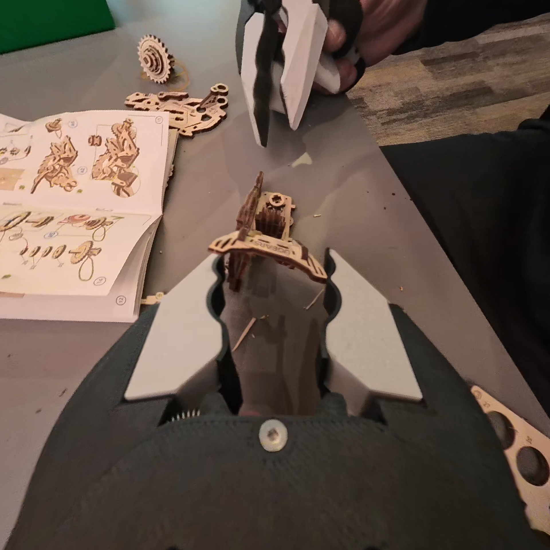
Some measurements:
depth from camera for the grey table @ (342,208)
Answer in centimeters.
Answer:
20.2 centimeters.
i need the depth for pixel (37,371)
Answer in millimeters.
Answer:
148 millimeters.
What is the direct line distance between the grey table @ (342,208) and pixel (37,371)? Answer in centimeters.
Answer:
24.9 centimeters.
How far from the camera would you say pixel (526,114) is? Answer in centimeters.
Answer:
128.4 centimeters.
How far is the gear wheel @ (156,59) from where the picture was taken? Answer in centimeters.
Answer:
22.0 centimeters.
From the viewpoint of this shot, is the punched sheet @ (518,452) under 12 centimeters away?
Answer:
No.
